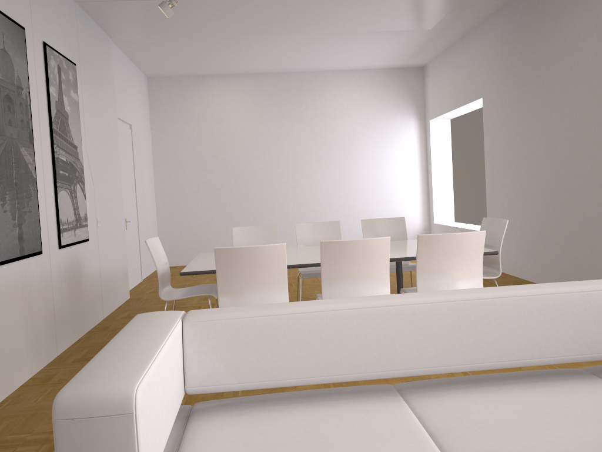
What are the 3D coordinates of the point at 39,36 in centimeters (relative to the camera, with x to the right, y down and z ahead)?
(-219, -149, 437)

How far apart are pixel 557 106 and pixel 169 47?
534 cm

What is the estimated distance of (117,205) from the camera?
648 cm

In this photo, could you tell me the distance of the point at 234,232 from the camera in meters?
5.42

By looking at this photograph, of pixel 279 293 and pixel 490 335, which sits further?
pixel 279 293

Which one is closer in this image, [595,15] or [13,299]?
[13,299]

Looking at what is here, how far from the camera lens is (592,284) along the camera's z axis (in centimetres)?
193

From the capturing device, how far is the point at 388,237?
3.48 meters

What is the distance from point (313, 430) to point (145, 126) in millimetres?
8361

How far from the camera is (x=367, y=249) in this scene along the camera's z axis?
347cm

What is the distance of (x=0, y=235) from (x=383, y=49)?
6.69 metres

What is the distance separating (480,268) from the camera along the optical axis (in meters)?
3.62

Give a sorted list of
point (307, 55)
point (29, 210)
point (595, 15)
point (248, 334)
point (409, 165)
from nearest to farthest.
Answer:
point (248, 334) → point (29, 210) → point (595, 15) → point (307, 55) → point (409, 165)

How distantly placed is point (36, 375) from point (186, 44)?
17.3 ft

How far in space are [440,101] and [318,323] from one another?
8.07 m

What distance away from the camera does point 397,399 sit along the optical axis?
1.82m

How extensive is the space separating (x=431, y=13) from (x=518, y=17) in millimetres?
1063

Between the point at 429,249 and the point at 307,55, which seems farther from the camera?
the point at 307,55

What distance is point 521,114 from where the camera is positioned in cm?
641

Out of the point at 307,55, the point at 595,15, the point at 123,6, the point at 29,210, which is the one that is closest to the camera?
the point at 29,210

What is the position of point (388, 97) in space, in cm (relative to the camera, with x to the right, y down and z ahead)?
(167, -224, 993)

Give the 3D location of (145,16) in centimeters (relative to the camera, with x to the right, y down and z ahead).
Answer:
(-176, -224, 588)

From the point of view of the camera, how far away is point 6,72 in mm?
3711
